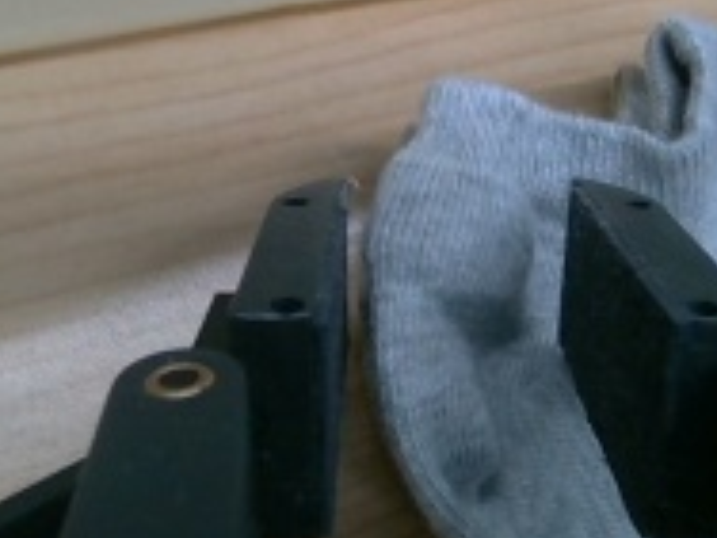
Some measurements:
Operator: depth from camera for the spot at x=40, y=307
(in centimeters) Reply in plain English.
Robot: The range from the camera to the spot at x=40, y=307 is 11.1 centimeters.
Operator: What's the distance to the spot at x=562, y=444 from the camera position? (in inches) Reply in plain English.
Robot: The distance between the lens and the spot at x=562, y=444 is 3.9 inches.
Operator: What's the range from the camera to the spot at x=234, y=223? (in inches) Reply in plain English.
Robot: Along the camera's viewing axis, the spot at x=234, y=223 is 4.8 inches out.
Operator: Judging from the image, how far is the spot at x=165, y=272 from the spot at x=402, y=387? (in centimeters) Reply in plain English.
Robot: Between the spot at x=165, y=272 and the spot at x=402, y=387, the distance is 4.0 centimeters.
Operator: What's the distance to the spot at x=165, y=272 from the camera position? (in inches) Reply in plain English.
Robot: The distance from the camera to the spot at x=165, y=272 is 4.6 inches.
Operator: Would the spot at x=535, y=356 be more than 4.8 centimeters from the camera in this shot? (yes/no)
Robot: Yes
